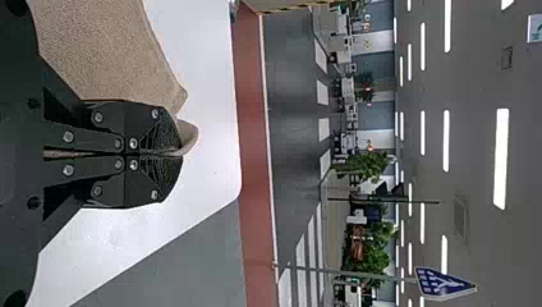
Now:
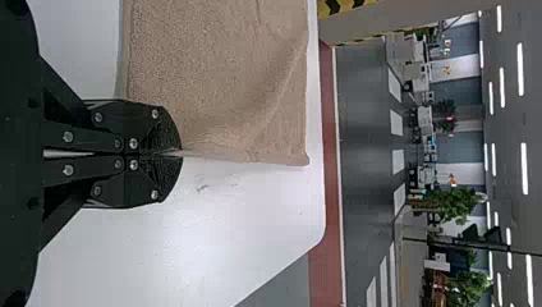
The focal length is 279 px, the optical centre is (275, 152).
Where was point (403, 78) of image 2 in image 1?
[328, 50]
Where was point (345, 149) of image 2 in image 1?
[274, 118]
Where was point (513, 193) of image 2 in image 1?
[414, 154]
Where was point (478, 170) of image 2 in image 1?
[390, 136]
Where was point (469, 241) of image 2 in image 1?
[381, 196]
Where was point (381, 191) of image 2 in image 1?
[308, 157]
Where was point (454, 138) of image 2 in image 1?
[372, 107]
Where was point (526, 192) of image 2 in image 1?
[423, 152]
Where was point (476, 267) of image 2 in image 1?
[386, 218]
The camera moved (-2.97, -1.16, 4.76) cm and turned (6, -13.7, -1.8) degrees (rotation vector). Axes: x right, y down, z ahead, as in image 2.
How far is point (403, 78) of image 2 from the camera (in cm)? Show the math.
Match in image 1: (328, 50)
Lens distortion: small
With the camera's turn undone = (328, 50) rotated by (-6, 13.7, 1.8) degrees = (402, 78)
Shift in x = 402 − 403 = -1 px, too small to triangulate
Depth by eye ≈ 788.0 cm
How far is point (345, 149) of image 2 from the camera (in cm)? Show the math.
Match in image 1: (274, 118)
Lens distortion: small
With the camera's turn undone = (274, 118) rotated by (-6, 13.7, 1.8) degrees = (342, 148)
Shift in x = 342 − 345 = -3 px, too small to triangulate
Depth by eye ≈ 342.8 cm
